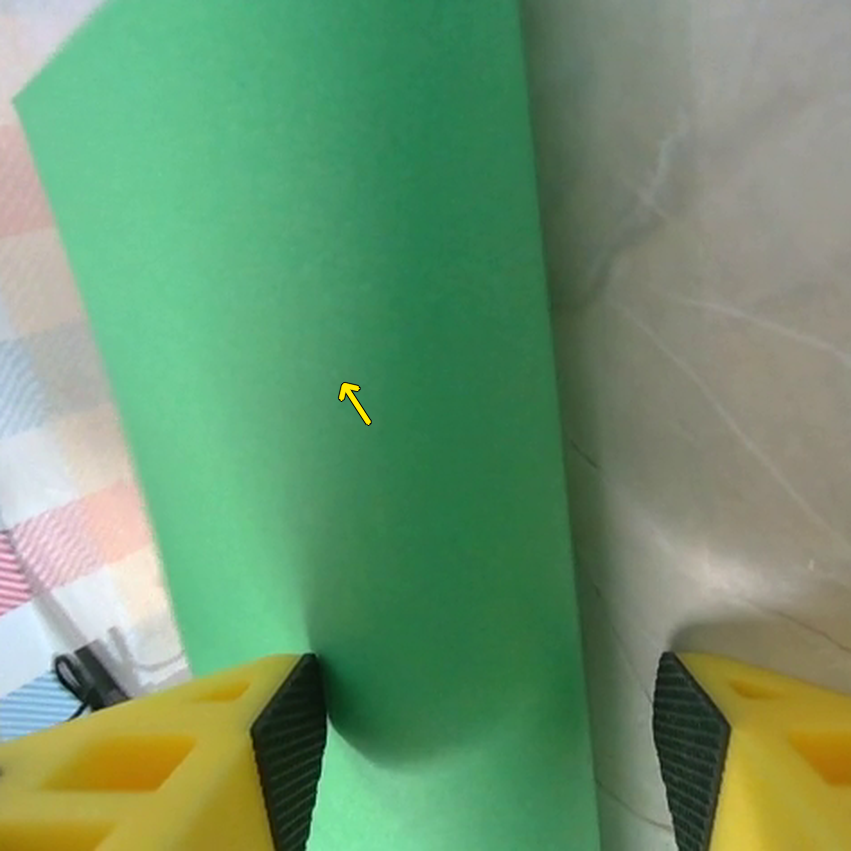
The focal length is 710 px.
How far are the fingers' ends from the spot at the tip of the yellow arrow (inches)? 1.8 inches
